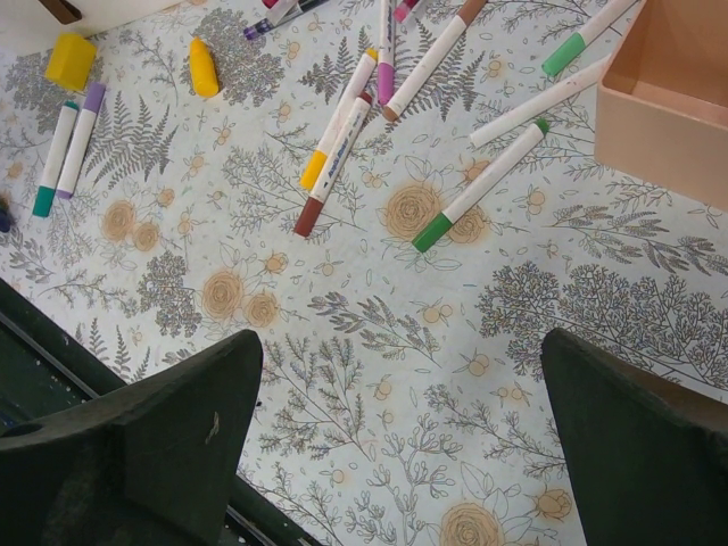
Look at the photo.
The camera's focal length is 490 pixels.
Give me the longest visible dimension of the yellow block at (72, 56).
approximately 5.4 centimeters
